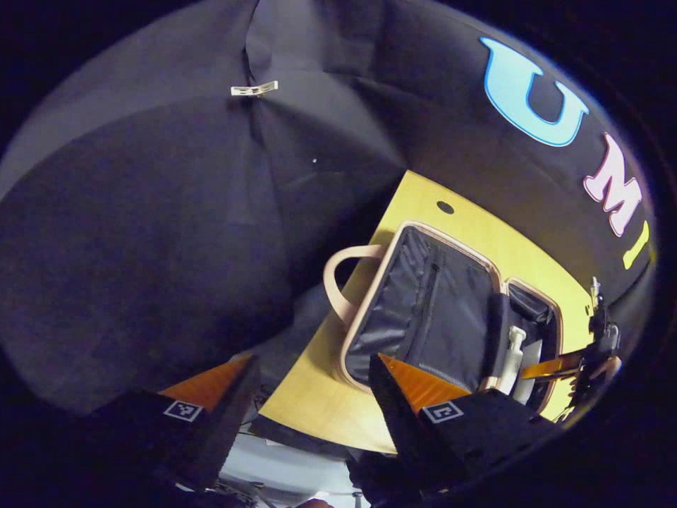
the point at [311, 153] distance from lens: 524 mm.
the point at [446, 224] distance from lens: 548 mm.
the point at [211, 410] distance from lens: 64 mm.
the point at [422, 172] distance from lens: 616 mm.
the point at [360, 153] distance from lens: 587 mm.
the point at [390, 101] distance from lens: 431 mm.
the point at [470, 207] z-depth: 618 mm.
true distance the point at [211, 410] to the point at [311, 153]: 588 mm.
